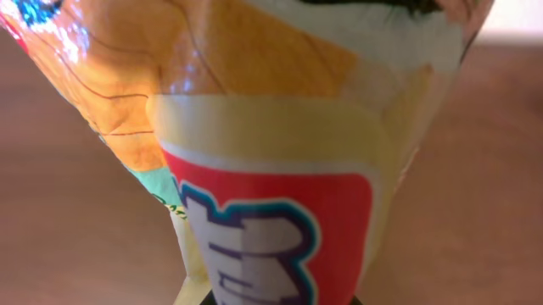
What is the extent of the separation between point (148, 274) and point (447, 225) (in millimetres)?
280

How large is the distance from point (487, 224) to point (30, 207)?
0.417 metres

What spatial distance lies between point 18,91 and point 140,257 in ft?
0.561

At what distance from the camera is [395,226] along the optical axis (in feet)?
0.860

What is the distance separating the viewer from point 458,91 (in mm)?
311

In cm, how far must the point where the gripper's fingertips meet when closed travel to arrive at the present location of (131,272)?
17.2

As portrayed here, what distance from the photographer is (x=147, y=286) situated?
21.4 centimetres

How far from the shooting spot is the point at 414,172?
0.278 meters

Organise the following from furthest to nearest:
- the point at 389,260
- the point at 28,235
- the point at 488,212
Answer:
the point at 488,212 > the point at 389,260 > the point at 28,235

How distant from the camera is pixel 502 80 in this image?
32.6 centimetres

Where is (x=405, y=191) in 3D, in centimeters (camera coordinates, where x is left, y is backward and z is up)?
(-13.5, -27.2, -4.0)

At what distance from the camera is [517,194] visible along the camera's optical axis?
29.6cm

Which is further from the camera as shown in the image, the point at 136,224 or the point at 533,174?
the point at 533,174

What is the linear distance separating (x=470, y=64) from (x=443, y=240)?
0.683ft

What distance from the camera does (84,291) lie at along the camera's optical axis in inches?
8.10

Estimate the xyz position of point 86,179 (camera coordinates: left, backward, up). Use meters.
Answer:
(0.148, -0.222, -0.023)

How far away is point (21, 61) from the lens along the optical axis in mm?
232

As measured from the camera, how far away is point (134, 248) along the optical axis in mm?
218

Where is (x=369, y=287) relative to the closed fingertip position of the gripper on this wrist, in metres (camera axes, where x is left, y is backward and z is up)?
(-0.090, -0.150, -0.087)

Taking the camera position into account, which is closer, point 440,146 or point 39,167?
point 39,167

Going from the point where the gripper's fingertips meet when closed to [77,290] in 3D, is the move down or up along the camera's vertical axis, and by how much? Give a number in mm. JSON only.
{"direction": "down", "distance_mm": 70}

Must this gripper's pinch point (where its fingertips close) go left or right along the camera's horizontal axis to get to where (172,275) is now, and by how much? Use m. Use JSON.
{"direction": "left", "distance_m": 0.077}

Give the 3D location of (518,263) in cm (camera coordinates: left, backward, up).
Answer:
(-25.4, -27.8, -11.5)

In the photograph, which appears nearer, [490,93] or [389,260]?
[389,260]

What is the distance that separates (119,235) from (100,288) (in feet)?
0.132

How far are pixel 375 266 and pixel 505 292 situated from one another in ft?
0.460

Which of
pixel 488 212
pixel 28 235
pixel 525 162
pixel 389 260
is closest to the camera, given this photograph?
pixel 28 235
